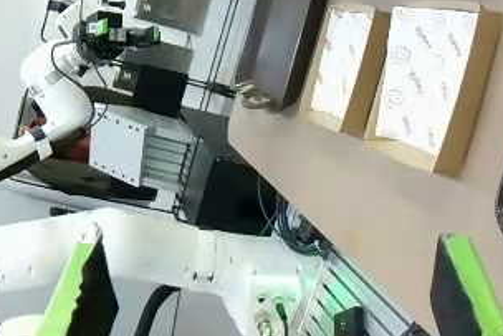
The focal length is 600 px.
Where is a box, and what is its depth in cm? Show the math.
Position in the image: (416, 67)
Opposite edges: (412, 166), (450, 1)
Apparent size = √((450 - 412)² + (166 - 1)²) = 169 px
Real size ≈ 15.1 cm
Distance = focal length · real size / apparent size = 600 · 15.1 / 169 = 53.6 cm
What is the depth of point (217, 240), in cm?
99.6
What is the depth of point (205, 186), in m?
1.759
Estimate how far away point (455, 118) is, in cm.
47.4
